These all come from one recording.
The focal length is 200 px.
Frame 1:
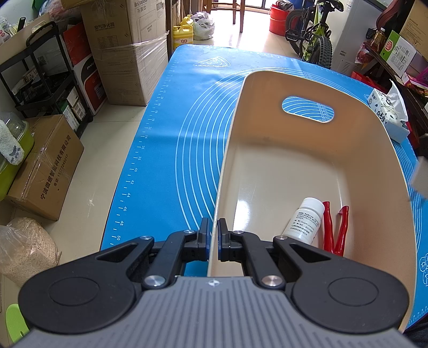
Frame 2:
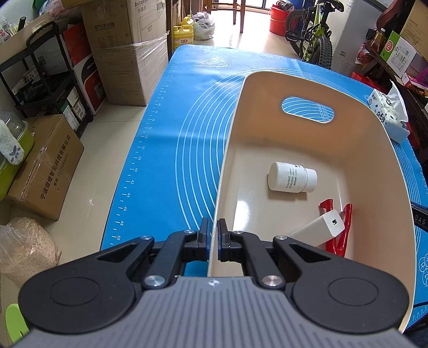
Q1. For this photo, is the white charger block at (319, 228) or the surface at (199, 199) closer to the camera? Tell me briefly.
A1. I'd say the white charger block at (319, 228).

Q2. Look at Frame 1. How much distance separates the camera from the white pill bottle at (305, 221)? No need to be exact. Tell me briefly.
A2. 8 inches from the camera.

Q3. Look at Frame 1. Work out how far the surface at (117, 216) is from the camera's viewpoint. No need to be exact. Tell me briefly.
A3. Looks like 9 inches.

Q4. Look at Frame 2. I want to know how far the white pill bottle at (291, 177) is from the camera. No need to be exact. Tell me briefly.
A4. Looks like 9 inches.

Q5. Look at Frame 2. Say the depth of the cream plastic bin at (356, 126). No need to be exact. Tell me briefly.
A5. The cream plastic bin at (356, 126) sits about 9 inches away.

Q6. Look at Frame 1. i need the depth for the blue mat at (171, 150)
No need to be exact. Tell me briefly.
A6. I'd say 12 inches.

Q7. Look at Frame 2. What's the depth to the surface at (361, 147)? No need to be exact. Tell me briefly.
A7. I'd estimate 9 inches.

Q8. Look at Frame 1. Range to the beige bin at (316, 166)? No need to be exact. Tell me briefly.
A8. 11 inches from the camera.

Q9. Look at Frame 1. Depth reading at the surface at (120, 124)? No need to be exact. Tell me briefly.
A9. About 36 inches from the camera.

